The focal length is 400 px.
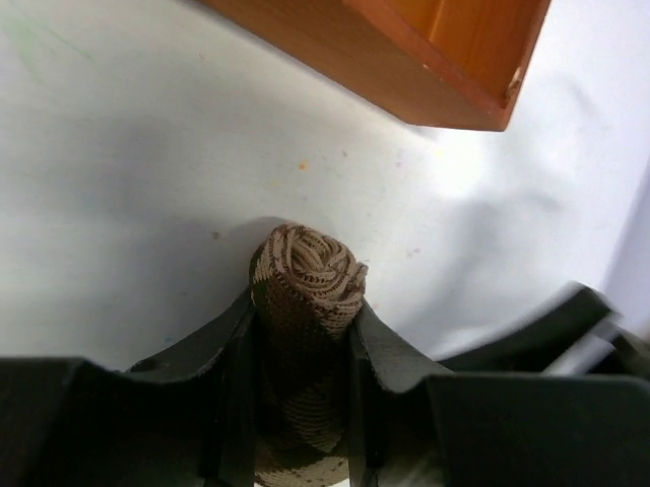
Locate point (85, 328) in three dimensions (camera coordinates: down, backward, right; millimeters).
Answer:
(26, -123, -74)

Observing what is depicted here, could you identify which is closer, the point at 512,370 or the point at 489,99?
the point at 489,99

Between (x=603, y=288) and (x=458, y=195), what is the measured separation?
0.432 m

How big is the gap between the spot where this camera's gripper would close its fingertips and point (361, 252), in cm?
5.3

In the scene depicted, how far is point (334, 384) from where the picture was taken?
0.110 m

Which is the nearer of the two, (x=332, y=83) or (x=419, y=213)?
(x=332, y=83)

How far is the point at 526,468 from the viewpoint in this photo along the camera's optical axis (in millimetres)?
30

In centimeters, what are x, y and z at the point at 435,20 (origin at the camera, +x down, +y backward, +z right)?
(-9.9, -17.3, 4.9)

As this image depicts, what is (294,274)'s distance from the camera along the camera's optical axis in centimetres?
10.9

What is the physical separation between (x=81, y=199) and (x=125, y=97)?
0.103ft

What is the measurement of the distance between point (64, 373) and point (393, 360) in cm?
6.0

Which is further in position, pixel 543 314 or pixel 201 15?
pixel 543 314

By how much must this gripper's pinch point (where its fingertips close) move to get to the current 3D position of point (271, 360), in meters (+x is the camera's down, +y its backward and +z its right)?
(0.014, 0.040, -0.008)

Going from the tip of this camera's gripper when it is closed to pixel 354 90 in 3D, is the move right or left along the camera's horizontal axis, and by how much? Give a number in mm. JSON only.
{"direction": "right", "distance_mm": 18}

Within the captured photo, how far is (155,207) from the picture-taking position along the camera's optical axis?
0.413ft

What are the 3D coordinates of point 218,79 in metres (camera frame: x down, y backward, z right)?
(-0.053, -0.127, -0.034)

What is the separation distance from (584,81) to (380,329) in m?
0.314

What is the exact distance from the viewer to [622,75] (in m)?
0.350

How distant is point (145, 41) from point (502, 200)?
0.781 ft

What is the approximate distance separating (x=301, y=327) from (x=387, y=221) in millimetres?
109

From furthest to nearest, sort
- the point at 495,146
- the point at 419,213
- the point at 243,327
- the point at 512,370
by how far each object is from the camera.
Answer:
the point at 495,146
the point at 419,213
the point at 512,370
the point at 243,327

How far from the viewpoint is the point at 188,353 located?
82mm

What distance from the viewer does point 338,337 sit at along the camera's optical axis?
0.107m

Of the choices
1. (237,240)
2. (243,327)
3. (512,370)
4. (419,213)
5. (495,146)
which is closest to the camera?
(243,327)

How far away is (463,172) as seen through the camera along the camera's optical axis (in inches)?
9.14

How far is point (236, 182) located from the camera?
14.1 cm

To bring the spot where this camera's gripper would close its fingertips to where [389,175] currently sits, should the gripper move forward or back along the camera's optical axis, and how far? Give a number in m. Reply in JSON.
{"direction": "forward", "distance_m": 0.042}
